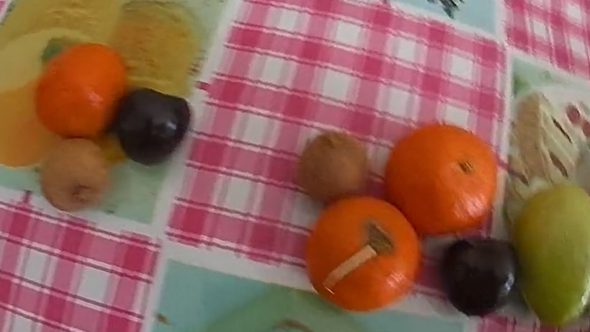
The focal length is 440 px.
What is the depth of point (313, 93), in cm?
17.0
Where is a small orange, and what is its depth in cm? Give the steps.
Pixel: (439, 171)
Opposite edges: (440, 124), (440, 234)
Size in pixels = 234 − 124 = 110 px
Actual size ≈ 3.7 cm
Depth = focal length × actual size ÷ size in pixels = 440 × 3.7 ÷ 110 = 14.8 cm
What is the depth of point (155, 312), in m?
0.146
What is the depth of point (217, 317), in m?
0.149
